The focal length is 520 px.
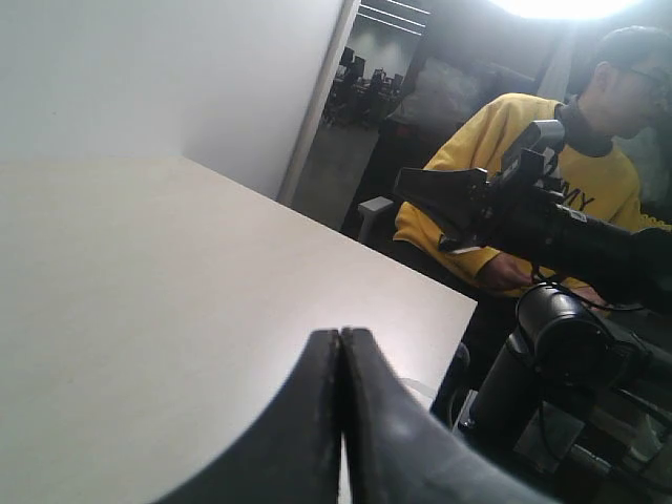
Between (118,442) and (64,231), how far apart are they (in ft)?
1.177

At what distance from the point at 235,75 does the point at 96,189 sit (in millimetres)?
492

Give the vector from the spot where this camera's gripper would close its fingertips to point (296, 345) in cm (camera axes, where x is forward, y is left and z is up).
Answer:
(47.1, 4.4, -10.2)

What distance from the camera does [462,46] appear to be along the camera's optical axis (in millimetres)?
2339

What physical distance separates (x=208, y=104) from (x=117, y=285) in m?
0.664

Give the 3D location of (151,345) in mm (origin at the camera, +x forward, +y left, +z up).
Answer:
(501, 176, -113)

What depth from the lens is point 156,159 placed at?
1086 millimetres

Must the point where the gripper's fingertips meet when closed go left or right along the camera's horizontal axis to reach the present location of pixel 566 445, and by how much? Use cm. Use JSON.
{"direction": "right", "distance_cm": 21.5}

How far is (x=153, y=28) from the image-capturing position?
925mm

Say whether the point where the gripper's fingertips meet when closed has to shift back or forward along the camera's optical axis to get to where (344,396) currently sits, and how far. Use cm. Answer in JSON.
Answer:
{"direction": "back", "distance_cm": 2.0}

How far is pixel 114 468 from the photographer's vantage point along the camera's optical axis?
36.1 centimetres

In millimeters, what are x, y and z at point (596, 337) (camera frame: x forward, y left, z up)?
(468, -236, -98)

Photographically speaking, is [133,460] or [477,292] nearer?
[133,460]

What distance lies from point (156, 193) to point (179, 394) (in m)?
0.519

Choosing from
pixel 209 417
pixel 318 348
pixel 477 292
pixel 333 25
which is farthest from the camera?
pixel 333 25

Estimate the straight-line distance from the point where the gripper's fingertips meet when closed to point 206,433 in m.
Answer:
0.345

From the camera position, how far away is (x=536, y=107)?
1.350 meters

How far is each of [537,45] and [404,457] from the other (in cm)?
232.1

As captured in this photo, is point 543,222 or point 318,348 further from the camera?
point 543,222

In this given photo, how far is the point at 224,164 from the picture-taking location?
1306 mm

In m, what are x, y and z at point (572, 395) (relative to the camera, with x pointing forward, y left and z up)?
(0.478, -0.219, -0.153)

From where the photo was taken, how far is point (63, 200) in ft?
2.424

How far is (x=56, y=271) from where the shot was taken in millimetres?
564

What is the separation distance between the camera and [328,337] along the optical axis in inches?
4.32

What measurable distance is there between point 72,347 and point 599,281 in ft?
1.571

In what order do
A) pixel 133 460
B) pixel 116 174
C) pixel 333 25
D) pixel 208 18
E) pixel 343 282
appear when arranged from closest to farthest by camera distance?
pixel 133 460, pixel 343 282, pixel 116 174, pixel 208 18, pixel 333 25

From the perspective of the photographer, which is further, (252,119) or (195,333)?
(252,119)
